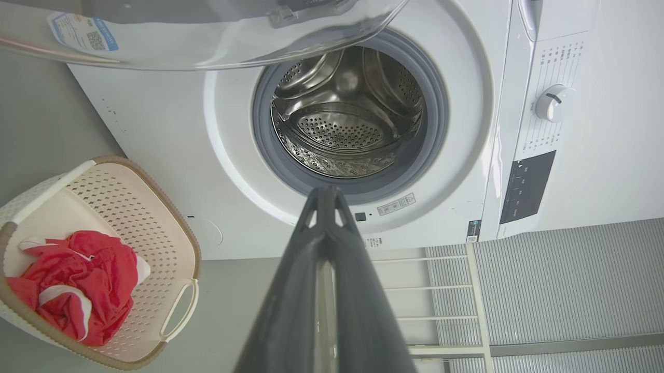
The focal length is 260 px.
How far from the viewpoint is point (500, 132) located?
0.427 meters

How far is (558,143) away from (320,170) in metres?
0.452

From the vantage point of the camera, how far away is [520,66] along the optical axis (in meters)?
0.371

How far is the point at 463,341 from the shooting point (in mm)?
1732

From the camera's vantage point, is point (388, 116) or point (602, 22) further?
point (388, 116)

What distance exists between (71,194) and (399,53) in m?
0.588

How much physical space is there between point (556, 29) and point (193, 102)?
575 millimetres

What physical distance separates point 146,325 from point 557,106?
2.584 feet

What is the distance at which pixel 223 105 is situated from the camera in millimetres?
458

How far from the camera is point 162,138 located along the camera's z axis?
0.488m

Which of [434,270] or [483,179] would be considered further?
[434,270]

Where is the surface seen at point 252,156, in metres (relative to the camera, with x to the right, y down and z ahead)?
(-0.157, -0.045, 0.509)

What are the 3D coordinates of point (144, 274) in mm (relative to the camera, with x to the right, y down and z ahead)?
(-348, 179, 465)

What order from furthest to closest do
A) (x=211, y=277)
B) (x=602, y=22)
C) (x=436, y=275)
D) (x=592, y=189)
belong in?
(x=436, y=275)
(x=211, y=277)
(x=592, y=189)
(x=602, y=22)

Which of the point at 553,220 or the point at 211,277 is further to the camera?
the point at 211,277

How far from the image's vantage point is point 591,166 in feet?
1.580

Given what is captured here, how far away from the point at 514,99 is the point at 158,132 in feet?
2.062

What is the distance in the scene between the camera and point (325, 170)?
0.559 metres

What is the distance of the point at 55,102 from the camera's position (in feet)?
1.383

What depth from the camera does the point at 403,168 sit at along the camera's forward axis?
51.4cm

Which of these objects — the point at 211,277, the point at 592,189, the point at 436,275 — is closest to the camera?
the point at 592,189

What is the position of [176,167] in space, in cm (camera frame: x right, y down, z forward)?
(-31.9, -2.5, 52.1)

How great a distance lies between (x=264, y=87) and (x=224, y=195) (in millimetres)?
253
